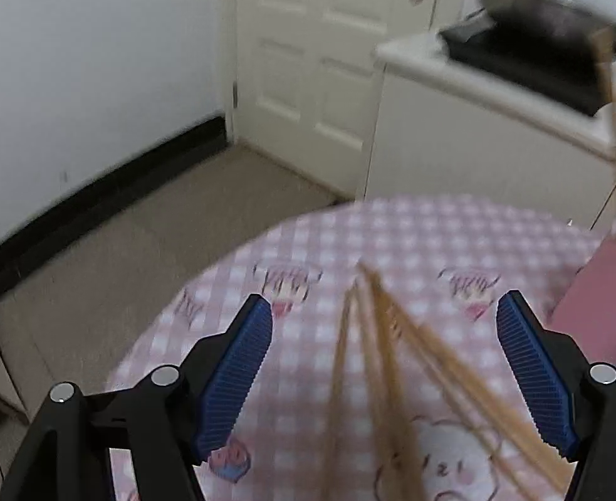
What's the camera's distance to pixel (483, 355)? Use a full sentence. By my estimate, pixel (483, 355) is 25.7 cm from the camera.
Is pixel (253, 56) farther from the camera than pixel (287, 423)? Yes.
Using depth, how far is pixel (591, 52) from pixel (253, 56)? Use a full sentence. The distance separating pixel (591, 52) and pixel (253, 56) is roughly 124.4 cm.
Is distance camera to pixel (79, 231) smaller than 200 cm? Yes.
